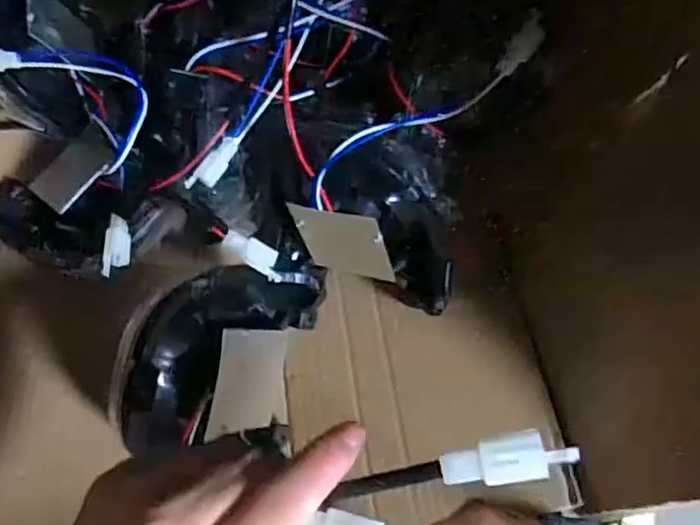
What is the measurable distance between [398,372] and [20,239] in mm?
265

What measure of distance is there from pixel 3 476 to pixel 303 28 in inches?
11.97

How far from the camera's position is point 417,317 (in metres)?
0.454

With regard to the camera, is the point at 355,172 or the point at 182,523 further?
the point at 355,172

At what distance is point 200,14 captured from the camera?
0.425 m

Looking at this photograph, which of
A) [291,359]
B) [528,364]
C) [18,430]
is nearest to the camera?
[18,430]

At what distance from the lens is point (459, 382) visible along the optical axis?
421mm

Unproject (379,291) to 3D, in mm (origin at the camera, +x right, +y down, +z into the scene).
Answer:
(21, 22, 477)

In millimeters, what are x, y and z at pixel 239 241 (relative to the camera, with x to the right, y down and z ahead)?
(-60, -11, 345)

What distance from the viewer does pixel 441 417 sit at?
0.412 metres

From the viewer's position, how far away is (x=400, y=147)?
1.258ft

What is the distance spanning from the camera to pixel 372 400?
430mm

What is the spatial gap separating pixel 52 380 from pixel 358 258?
0.765ft

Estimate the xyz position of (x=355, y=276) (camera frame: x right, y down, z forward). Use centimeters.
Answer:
(0.3, 1.1, 48.8)

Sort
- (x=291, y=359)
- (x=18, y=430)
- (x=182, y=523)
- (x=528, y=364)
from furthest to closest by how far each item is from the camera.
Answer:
1. (x=291, y=359)
2. (x=528, y=364)
3. (x=18, y=430)
4. (x=182, y=523)

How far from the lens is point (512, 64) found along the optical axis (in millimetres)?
373

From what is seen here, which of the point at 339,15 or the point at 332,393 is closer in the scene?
the point at 339,15

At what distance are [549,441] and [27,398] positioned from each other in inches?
12.32

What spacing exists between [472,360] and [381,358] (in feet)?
0.198

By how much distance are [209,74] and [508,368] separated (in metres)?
0.258

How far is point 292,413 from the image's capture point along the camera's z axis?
1.431 feet

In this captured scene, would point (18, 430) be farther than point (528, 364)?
No

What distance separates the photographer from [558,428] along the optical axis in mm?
388
